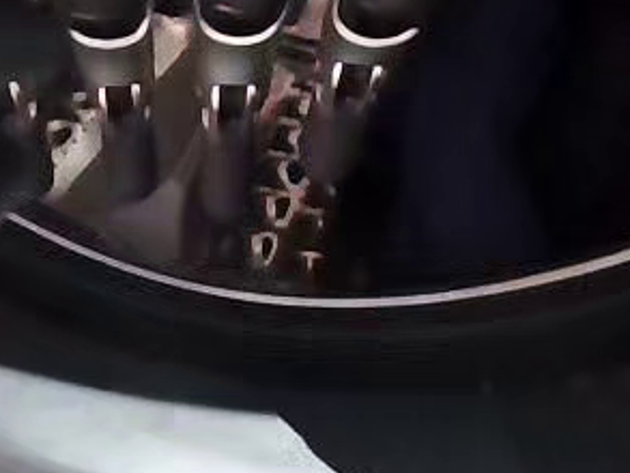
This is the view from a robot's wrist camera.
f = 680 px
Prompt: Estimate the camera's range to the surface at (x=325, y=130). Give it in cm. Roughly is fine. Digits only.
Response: 16

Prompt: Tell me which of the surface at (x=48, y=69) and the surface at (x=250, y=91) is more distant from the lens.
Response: surface at (x=250, y=91)

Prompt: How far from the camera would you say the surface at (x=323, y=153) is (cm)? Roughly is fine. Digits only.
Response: 17

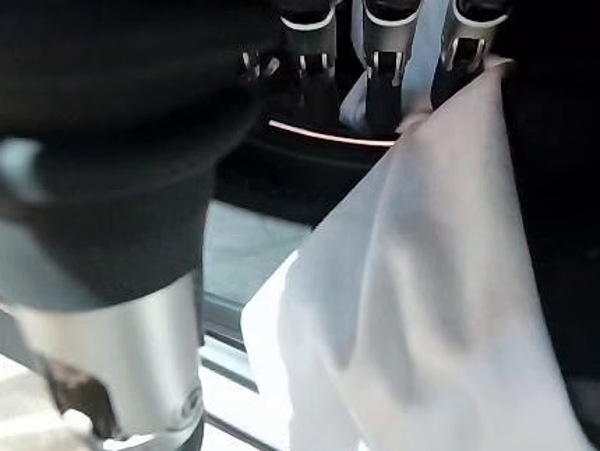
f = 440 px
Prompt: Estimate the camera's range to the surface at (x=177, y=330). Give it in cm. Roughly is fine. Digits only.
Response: 8

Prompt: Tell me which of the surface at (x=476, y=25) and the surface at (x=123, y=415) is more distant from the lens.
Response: surface at (x=476, y=25)

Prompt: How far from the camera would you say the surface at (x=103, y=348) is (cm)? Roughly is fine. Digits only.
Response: 8

